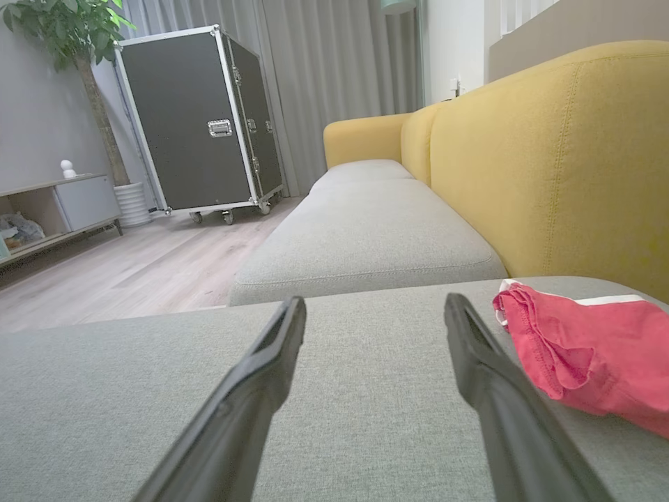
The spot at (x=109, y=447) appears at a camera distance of 0.8 feet.
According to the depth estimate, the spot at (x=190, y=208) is 9.1 feet from the camera.
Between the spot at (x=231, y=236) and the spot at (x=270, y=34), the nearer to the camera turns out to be the spot at (x=231, y=236).
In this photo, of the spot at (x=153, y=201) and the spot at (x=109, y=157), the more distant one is the spot at (x=153, y=201).
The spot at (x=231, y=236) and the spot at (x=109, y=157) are 5.0 feet apart.
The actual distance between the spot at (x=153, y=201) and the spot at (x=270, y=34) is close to 6.5 feet.
